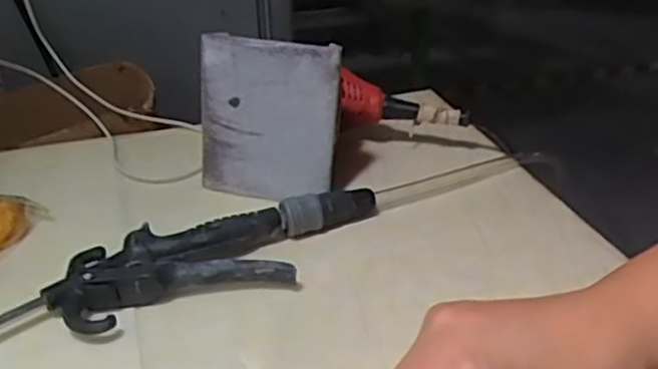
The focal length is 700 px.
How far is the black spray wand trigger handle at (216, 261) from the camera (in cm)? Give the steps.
Edge pixels: (40, 295), (376, 210)
True size ≈ 24.0 cm
Size in pixels = sqrt((376 - 40)^2 + (295 - 210)^2) = 347 px
Distance from the camera = focal length * true size / size in pixels = 700 * 24.0 / 347 = 48.4 cm
